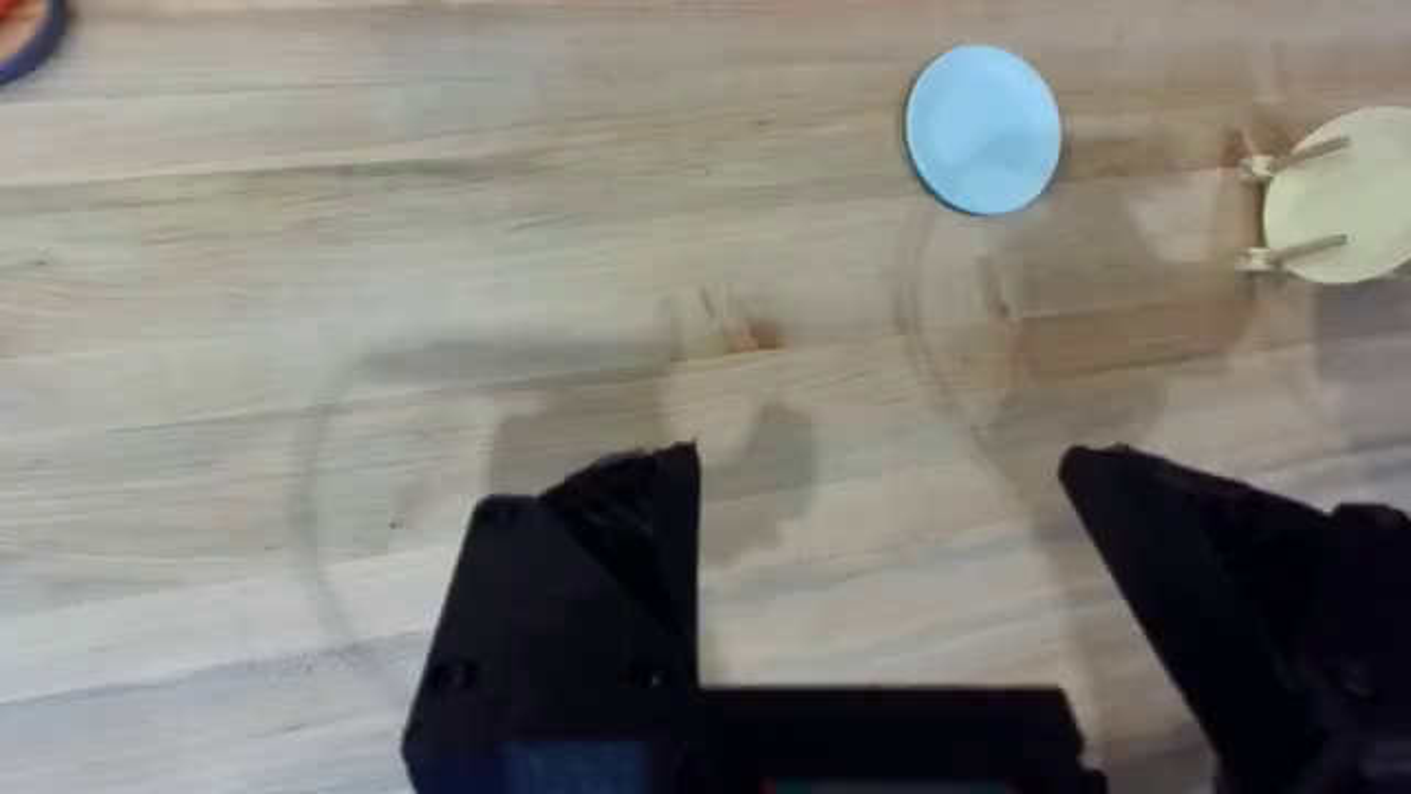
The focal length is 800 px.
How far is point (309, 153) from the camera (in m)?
0.465
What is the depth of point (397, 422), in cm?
47.3
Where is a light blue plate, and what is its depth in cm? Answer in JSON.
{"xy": [982, 109], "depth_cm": 54.7}
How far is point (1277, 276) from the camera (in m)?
0.600
